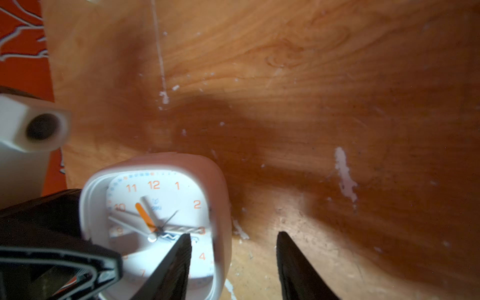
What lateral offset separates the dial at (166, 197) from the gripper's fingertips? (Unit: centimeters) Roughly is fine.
Left by 5cm

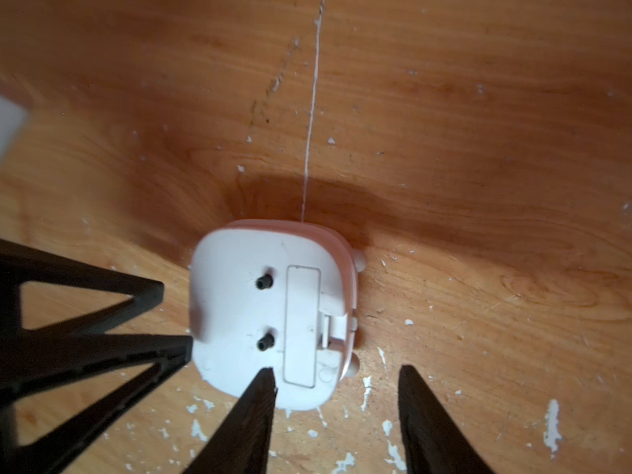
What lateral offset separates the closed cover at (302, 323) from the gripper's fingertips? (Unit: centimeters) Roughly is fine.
Left by 2cm

